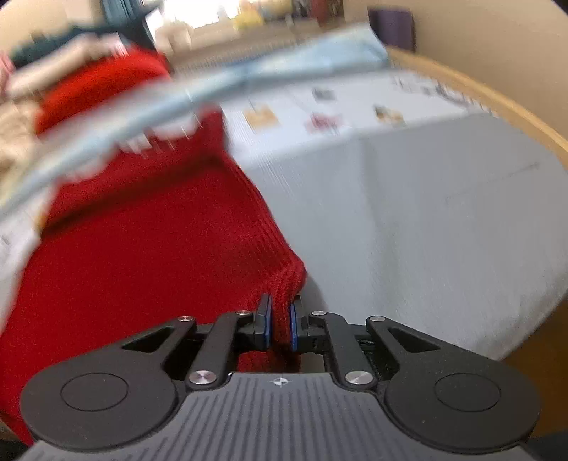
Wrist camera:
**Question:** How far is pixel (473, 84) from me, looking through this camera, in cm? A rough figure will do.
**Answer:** About 47 cm.

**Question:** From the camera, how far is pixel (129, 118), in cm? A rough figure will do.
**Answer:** Estimated at 74 cm.

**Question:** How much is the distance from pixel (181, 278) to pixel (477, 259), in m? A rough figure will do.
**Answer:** 0.30 m or so.

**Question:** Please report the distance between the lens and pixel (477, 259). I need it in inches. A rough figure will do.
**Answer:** Estimated at 9 in.

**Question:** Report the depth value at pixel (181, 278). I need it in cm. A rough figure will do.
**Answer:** 24 cm or so.

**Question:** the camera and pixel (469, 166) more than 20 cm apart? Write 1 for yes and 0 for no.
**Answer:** 1

